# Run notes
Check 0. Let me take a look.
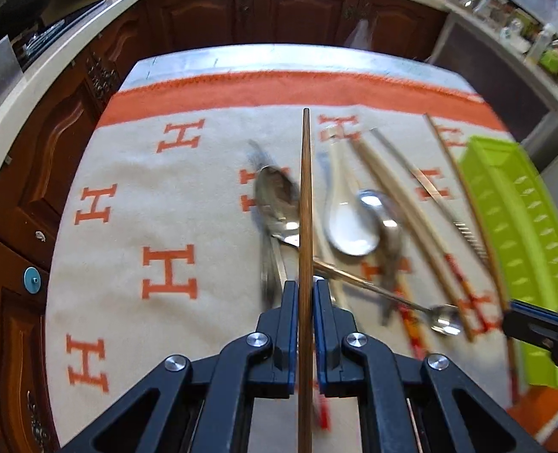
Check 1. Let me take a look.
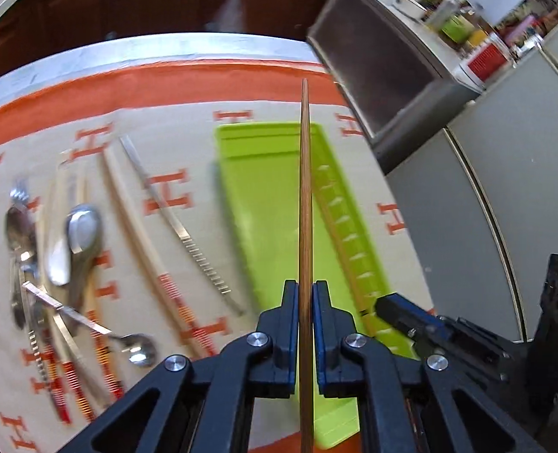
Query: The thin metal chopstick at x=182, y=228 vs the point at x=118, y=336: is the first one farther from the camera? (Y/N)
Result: Y
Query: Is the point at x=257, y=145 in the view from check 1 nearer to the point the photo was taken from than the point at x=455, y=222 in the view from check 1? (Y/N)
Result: Y
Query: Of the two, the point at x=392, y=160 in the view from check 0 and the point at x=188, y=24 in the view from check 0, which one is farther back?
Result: the point at x=188, y=24 in the view from check 0
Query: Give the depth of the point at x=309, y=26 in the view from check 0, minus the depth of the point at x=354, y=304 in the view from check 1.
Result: 466 millimeters
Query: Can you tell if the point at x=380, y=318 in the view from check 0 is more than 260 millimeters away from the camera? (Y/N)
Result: N
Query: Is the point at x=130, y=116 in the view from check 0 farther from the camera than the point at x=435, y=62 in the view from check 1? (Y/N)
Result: N
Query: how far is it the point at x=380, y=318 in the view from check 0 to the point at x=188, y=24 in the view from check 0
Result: about 959 millimeters
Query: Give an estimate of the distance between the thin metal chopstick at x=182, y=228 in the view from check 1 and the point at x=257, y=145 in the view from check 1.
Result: about 117 millimeters
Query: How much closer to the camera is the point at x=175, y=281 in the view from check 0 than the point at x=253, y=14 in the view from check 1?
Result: 540 millimeters
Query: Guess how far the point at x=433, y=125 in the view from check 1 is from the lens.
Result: about 566 millimeters
